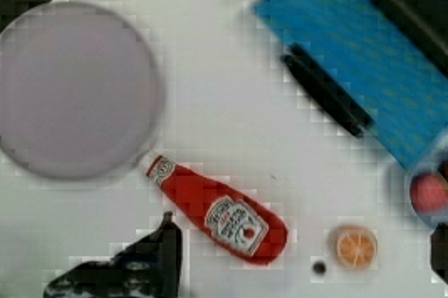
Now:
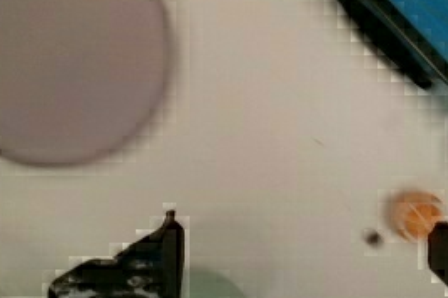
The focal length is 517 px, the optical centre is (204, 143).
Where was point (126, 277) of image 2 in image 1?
on the gripper
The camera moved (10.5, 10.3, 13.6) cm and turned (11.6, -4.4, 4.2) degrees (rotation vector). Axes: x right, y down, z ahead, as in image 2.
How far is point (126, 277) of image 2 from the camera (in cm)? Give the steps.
Same point in image 1: it moves with the camera, so can't triangulate
Depth by eye ≈ 11.9 cm
